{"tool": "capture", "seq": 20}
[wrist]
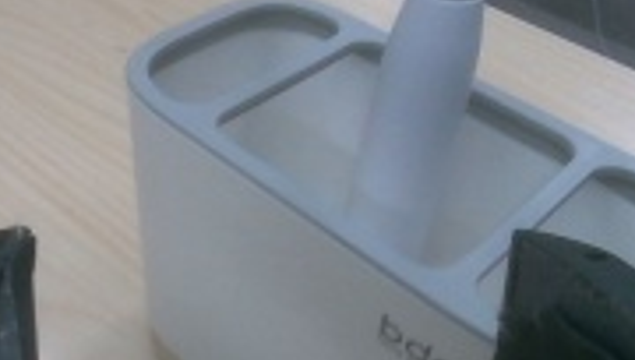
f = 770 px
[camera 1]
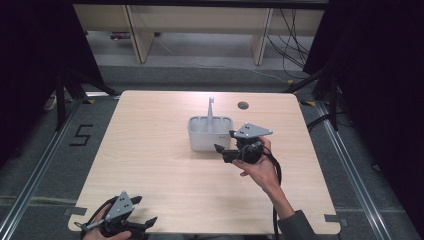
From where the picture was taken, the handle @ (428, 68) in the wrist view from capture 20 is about 18.9 centimetres away.
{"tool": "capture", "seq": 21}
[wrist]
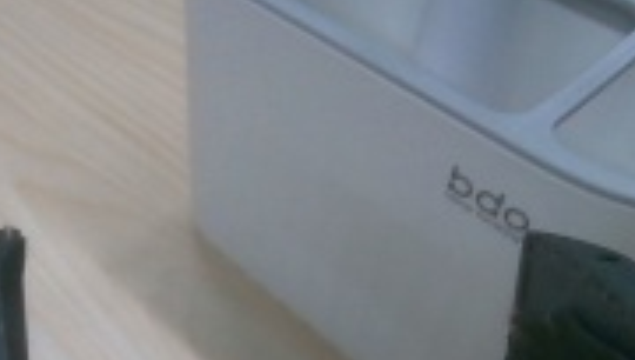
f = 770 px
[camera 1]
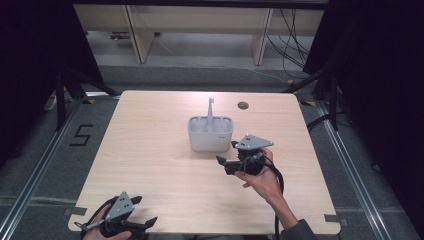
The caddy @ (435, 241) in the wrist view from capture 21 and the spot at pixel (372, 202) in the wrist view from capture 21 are 1.9 centimetres apart.
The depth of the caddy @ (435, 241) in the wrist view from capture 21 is 19.3 centimetres.
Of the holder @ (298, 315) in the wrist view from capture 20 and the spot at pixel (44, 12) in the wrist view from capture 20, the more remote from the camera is the spot at pixel (44, 12) in the wrist view from capture 20.
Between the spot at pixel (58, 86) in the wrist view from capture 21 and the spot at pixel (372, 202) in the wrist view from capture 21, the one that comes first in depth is the spot at pixel (372, 202) in the wrist view from capture 21.
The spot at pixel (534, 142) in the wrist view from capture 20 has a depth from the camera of 22.1 centimetres.
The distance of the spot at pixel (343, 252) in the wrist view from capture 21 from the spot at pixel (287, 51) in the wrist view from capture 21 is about 6.2 centimetres.
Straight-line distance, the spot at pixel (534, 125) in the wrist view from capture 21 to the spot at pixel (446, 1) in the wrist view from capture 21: 5.0 centimetres.
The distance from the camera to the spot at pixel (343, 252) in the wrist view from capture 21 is 22.2 centimetres.
